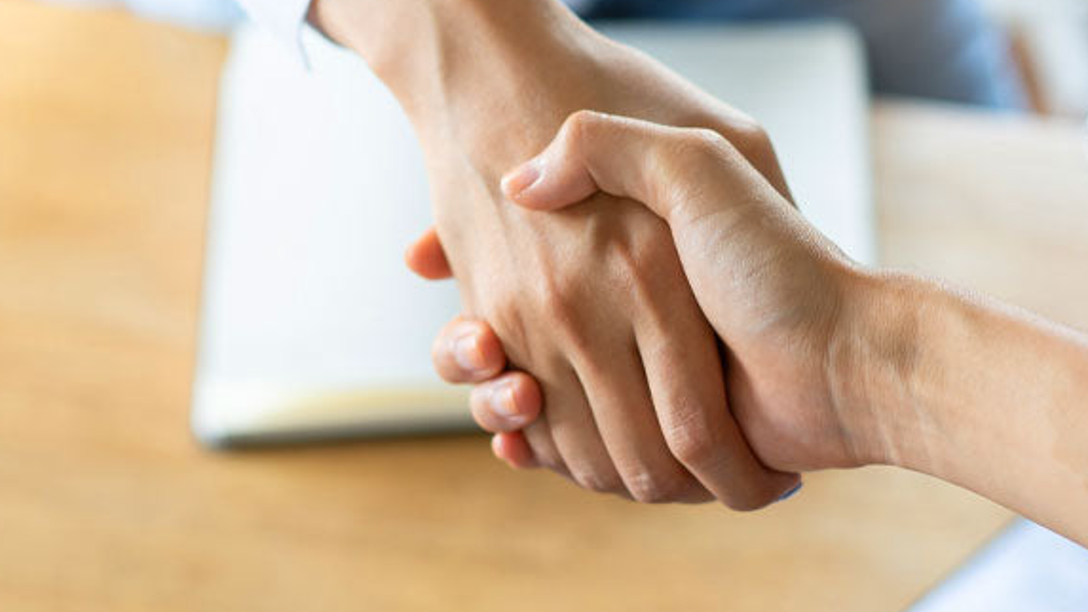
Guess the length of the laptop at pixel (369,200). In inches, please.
About 11.7 inches.

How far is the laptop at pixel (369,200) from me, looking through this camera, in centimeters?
Close to 88.8 centimeters.

